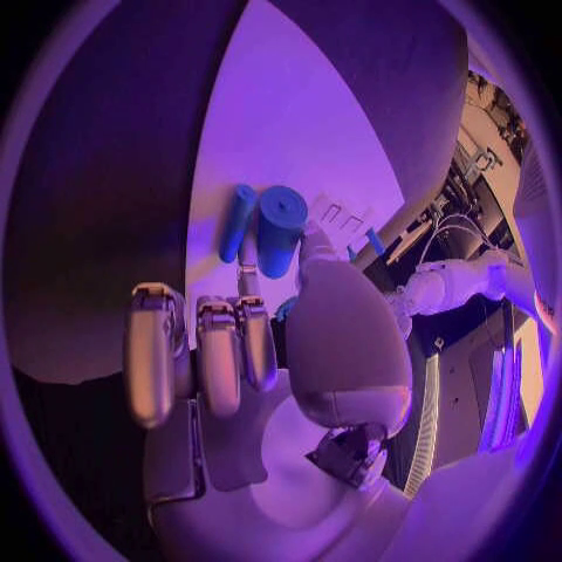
Input: Tell me the distance from the viewpoint to the spot at pixel <205, 226>. Measure in cm.
Output: 10.2
Input: How far do you reckon the spot at pixel <408, 186> is from the spot at pixel <175, 149>? Measure in cm.
Output: 36.5
Input: In this image, which is closer: the spot at pixel <345, 208> or the spot at pixel <408, 186>?
Output: spot at pixel <345, 208>
Input: Need the camera-distance difference: the spot at pixel <355, 177> minus the spot at pixel <175, 149>. Measure in cm.
Output: 8.0
